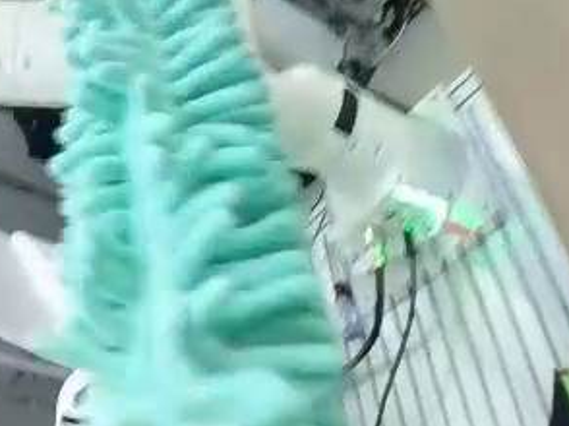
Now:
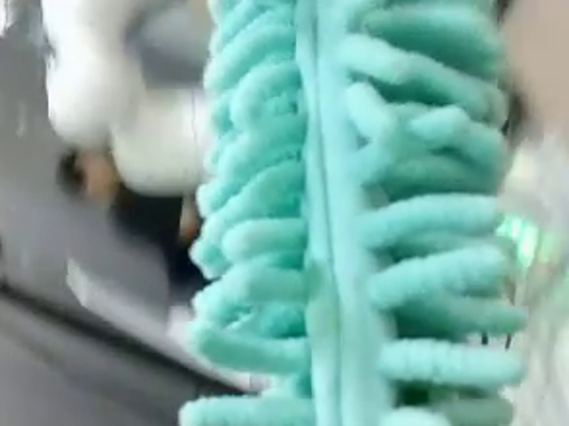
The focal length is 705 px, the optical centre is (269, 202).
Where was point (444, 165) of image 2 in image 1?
moved
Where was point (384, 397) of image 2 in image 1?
moved
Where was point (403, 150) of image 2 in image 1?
moved
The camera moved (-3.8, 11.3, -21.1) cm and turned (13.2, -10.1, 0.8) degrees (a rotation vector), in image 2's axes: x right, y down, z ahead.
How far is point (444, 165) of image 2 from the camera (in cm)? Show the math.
Same point in image 1: it moved, so can't triangulate
Depth by eye ≈ 11.0 cm
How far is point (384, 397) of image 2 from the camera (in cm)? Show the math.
Same point in image 1: it moved, so can't triangulate
Depth by eye ≈ 10.1 cm
